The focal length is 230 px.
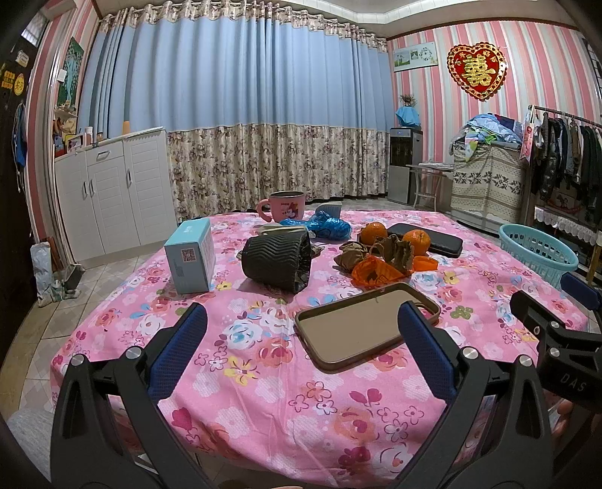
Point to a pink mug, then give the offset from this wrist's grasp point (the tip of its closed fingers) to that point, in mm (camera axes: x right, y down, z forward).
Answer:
(286,211), offset (-31, -92, 358)

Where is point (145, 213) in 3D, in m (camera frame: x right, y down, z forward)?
(-1.150, -0.192, 1.424)

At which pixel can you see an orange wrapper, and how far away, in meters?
(373, 272), 0.276 meters

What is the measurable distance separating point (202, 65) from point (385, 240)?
8.121 ft

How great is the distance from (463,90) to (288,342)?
3.185 meters

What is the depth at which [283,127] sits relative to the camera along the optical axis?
2347mm

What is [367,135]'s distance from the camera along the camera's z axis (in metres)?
2.802

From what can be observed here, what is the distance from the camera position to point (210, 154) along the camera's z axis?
2092mm

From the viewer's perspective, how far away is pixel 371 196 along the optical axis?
3.233m

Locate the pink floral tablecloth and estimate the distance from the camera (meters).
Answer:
(263, 376), 0.157 meters

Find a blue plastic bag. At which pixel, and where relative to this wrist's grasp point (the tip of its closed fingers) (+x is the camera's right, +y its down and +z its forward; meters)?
[326, 226], offset (0.045, -0.058, 0.291)

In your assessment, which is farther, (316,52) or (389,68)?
(389,68)

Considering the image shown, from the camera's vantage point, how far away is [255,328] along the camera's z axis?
21.1 centimetres

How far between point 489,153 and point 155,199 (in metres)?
2.870

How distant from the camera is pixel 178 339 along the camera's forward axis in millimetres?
77

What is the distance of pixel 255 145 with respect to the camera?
224.4 centimetres

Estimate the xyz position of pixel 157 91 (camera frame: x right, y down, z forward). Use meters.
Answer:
(-1.335, -1.374, 1.524)

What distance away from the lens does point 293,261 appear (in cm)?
25.2

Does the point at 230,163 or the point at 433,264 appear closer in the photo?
the point at 433,264

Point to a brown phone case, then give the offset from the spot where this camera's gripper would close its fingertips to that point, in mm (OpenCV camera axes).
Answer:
(367, 325), offset (65, 50, 78)

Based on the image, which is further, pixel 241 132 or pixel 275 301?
pixel 241 132

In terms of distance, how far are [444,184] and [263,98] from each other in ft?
7.616

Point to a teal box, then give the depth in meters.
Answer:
(192, 256), 0.255 meters
